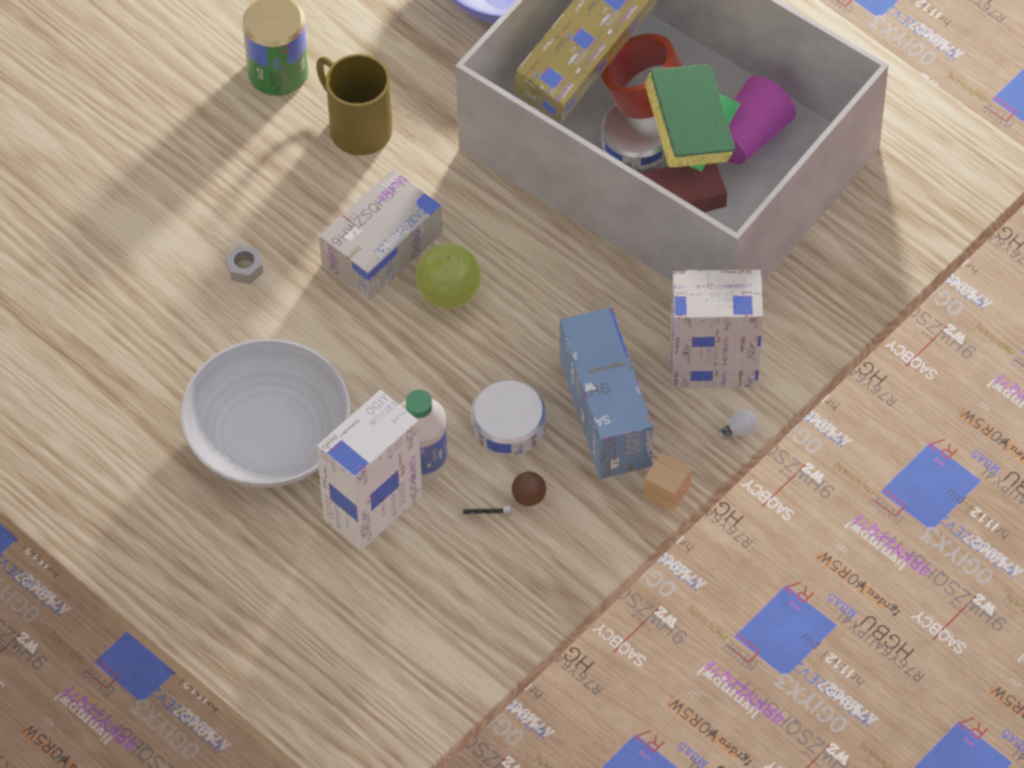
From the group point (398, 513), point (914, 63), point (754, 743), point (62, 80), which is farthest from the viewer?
point (914, 63)

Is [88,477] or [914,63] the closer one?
[88,477]

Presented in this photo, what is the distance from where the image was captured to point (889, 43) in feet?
20.729

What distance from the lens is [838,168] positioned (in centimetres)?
514.7

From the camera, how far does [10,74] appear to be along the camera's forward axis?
5.307 meters

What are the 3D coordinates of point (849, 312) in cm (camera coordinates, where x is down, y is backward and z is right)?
(-8.3, -512.1, 39.1)

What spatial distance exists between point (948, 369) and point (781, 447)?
0.860 feet

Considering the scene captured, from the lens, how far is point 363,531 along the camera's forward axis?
194.26 inches

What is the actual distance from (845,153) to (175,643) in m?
0.972

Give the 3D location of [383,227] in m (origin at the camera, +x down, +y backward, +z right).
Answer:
(-0.181, -5.116, -0.149)

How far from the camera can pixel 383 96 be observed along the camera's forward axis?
5164mm

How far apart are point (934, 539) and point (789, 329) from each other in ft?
2.844

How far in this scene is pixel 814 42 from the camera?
5.151m

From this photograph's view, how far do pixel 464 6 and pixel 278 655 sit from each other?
2.840 feet

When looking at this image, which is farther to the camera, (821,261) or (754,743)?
(754,743)

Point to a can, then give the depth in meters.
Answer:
(508, 417), 5.011 meters

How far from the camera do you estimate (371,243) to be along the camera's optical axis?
16.748ft

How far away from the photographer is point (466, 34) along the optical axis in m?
5.332

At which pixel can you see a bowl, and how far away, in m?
(263,411), 5.054 m
